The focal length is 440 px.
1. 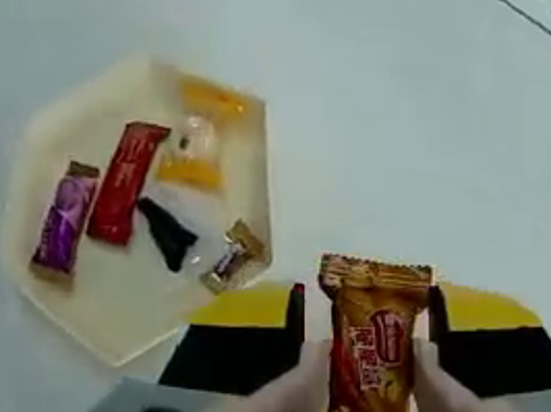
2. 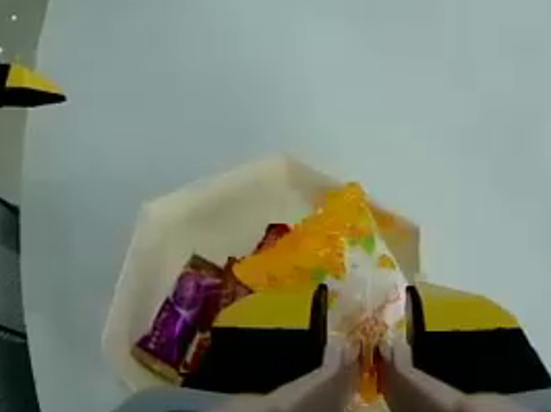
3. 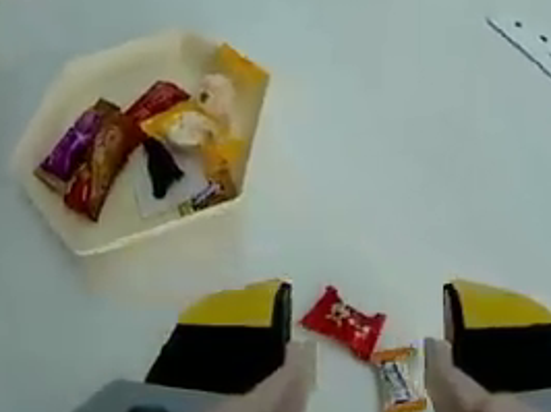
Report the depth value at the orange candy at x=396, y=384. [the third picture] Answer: That's 22.9 cm.
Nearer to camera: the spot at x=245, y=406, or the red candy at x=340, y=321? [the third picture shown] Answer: Looks like the spot at x=245, y=406.
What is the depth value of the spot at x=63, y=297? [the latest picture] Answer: The camera is 28.0 cm from the spot at x=63, y=297.
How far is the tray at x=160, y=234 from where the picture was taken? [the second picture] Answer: Its depth is about 31.8 cm.
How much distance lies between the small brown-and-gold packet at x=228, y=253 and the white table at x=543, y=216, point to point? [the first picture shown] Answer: Estimated: 20.5 cm.
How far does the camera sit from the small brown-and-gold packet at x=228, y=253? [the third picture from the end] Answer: Depth: 26.4 cm.
